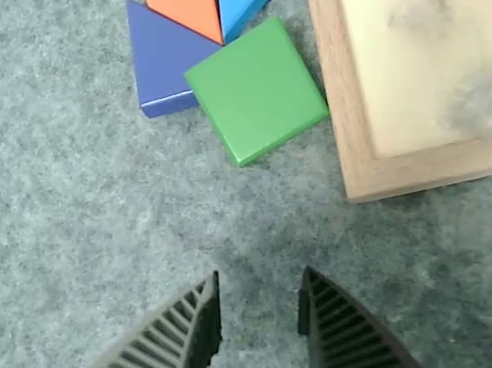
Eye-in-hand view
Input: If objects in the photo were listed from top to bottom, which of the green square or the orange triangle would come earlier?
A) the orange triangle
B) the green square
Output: A) the orange triangle
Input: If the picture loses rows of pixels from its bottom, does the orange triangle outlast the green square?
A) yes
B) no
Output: A) yes
